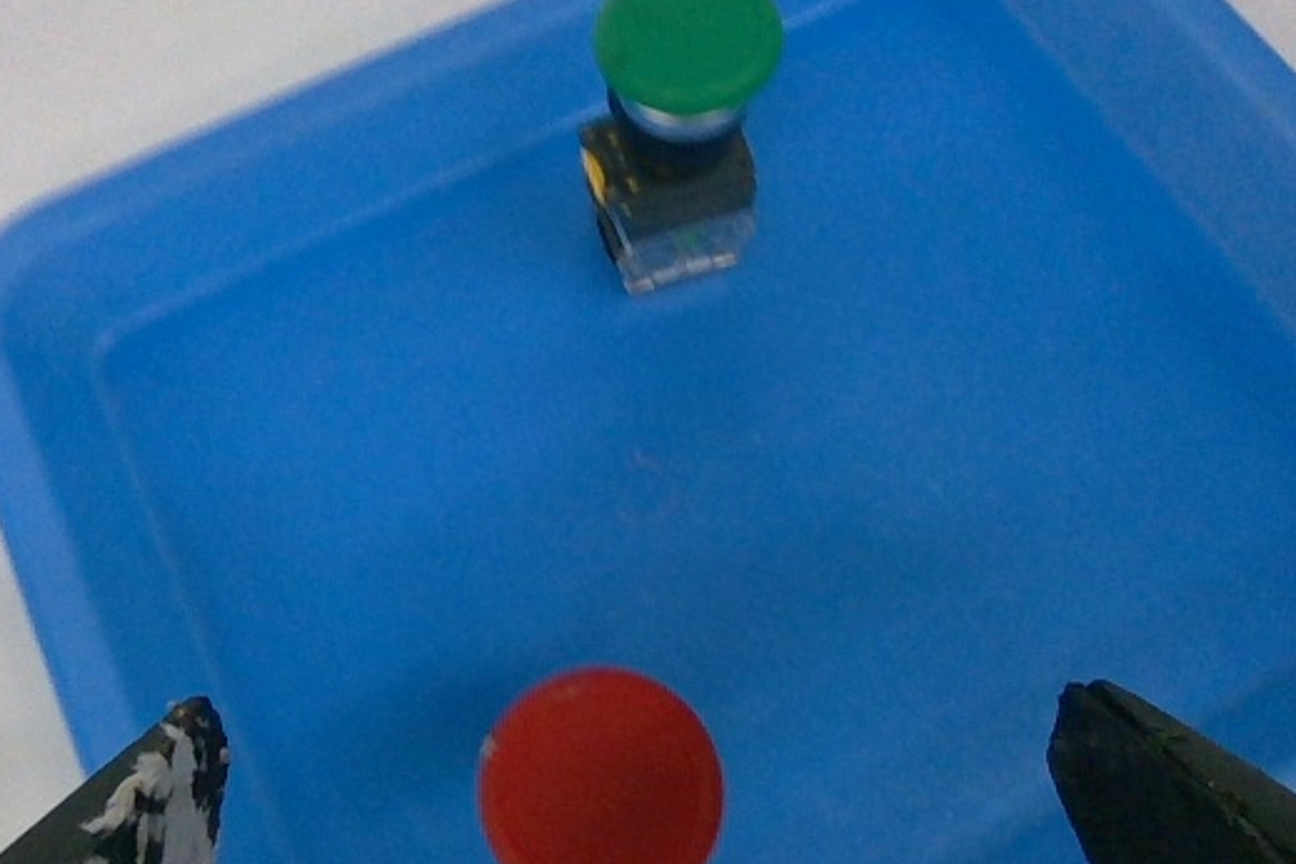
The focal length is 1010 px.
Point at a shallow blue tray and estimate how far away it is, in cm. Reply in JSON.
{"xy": [363, 453], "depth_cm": 26.0}
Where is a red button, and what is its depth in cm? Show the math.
Position in the image: (603, 795)
Endpoints: (480, 795), (722, 795)
Span in pixels = 722 − 480 = 242 px
Physical span ≈ 3.8 cm
Distance from the camera = focal length × physical span ÷ span in pixels = 1010 × 3.8 ÷ 242 = 15.9 cm
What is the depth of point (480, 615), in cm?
24.5
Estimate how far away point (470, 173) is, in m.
0.287
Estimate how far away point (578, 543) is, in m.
0.250
